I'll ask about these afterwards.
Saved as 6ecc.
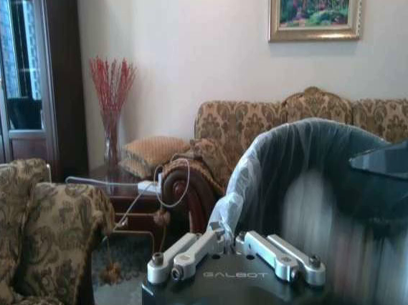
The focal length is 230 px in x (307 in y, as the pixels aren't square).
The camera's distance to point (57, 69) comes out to 202 centimeters.
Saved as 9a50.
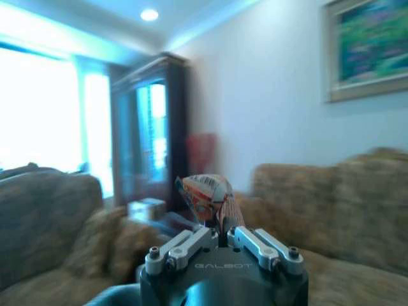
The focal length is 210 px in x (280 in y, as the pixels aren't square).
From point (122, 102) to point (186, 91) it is 137 centimeters.
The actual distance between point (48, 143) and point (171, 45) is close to 230 centimeters.
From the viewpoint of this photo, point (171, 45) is 341 centimeters away.
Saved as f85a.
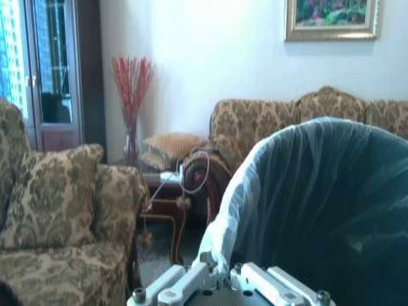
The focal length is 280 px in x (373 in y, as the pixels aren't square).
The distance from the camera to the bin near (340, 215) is 26 centimeters.
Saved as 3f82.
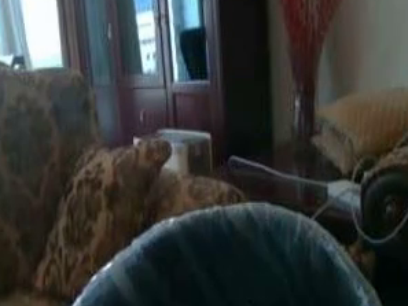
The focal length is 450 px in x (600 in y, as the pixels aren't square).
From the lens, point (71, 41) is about 357 centimeters away.
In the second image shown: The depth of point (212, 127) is 281 centimeters.
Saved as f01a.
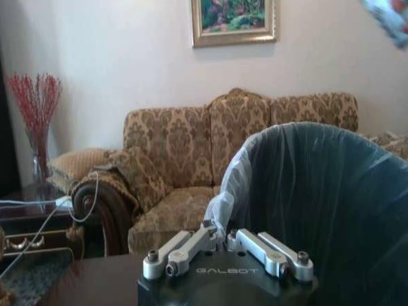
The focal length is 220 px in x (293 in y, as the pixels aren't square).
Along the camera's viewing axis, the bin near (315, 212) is 28 centimeters out.
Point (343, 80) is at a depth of 218 centimeters.
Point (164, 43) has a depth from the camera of 214 centimeters.
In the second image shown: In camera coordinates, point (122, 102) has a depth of 371 centimeters.
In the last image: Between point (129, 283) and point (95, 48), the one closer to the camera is point (129, 283).
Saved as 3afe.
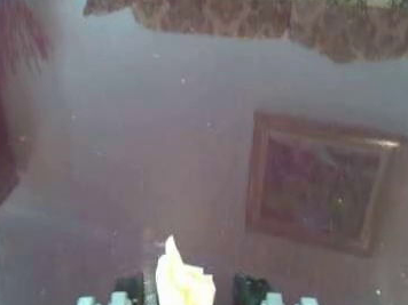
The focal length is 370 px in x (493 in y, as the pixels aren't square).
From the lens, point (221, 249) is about 26 centimeters away.
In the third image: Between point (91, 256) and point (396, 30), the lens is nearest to point (91, 256).
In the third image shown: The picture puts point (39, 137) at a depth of 259 centimeters.
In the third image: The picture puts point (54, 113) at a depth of 258 centimeters.
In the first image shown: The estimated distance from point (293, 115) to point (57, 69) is 199 centimeters.
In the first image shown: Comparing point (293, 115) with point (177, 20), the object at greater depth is point (177, 20).
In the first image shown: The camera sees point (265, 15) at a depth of 210 centimeters.
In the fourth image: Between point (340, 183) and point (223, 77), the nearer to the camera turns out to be point (340, 183).
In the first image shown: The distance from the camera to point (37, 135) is 204 centimeters.
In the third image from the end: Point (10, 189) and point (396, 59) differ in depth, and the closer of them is point (10, 189).
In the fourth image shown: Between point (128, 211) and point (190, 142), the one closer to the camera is point (128, 211).
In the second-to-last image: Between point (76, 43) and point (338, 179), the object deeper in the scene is point (76, 43).
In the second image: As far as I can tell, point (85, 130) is 363 centimeters from the camera.
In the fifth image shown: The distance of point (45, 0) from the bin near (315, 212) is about 267 centimeters.
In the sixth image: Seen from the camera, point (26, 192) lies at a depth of 29 centimeters.
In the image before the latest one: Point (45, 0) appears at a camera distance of 209 centimeters.
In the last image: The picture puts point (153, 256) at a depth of 25 centimeters.
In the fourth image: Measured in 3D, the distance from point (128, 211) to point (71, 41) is 262 centimeters.
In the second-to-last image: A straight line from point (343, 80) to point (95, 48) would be 245 centimeters long.
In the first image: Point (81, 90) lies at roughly 233 centimeters from the camera.
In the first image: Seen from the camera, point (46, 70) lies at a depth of 195 centimeters.
